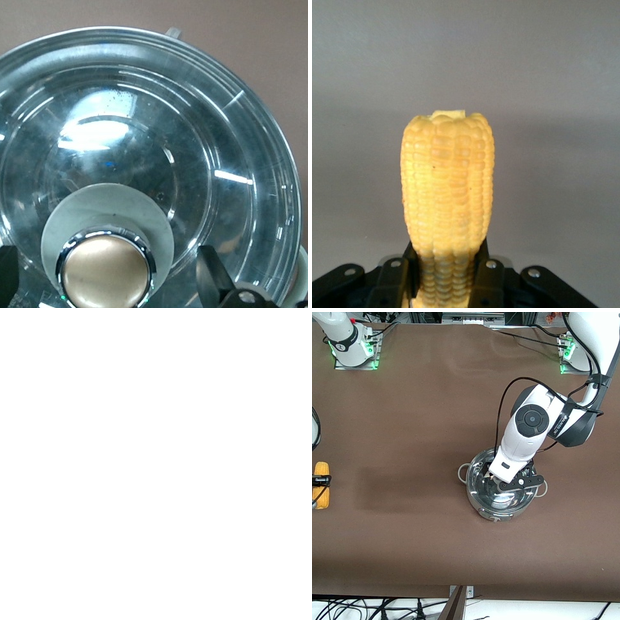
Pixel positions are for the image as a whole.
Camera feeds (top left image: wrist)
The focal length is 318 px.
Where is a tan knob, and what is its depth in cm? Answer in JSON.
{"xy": [105, 273], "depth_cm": 13.8}
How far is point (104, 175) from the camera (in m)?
0.246
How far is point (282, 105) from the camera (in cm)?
34.0
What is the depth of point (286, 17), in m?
0.333
